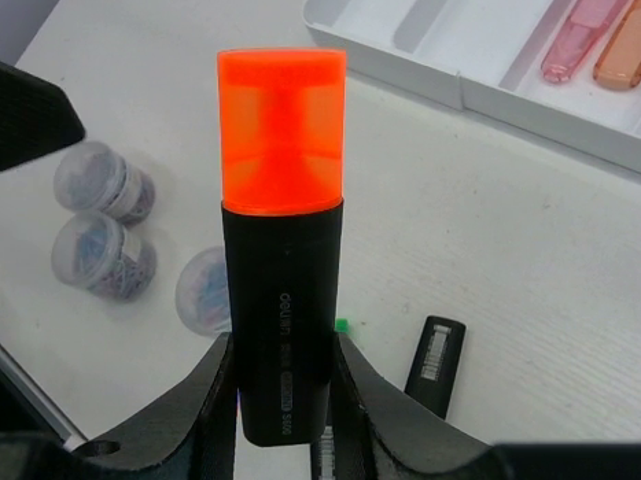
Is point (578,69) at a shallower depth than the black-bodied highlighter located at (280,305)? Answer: No.
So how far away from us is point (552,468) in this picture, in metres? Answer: About 0.033 metres.
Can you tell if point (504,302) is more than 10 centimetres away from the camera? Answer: Yes.
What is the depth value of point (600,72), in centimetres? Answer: About 34.0 centimetres.
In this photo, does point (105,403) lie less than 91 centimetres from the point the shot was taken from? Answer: Yes.
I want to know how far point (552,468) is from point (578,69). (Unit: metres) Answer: About 0.371 metres.
